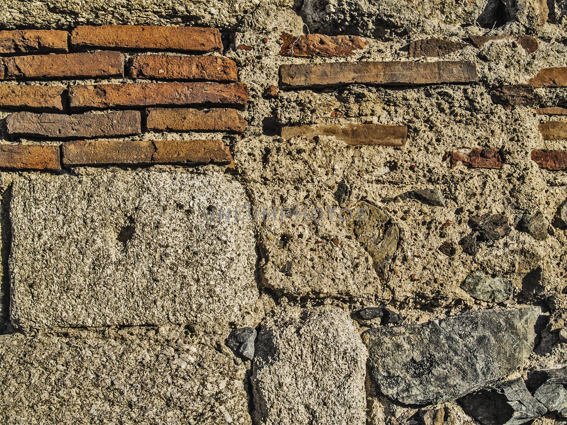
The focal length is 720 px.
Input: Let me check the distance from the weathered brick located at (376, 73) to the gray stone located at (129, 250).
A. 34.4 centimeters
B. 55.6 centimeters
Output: B
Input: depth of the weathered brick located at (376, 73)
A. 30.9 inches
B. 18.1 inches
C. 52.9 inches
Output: C
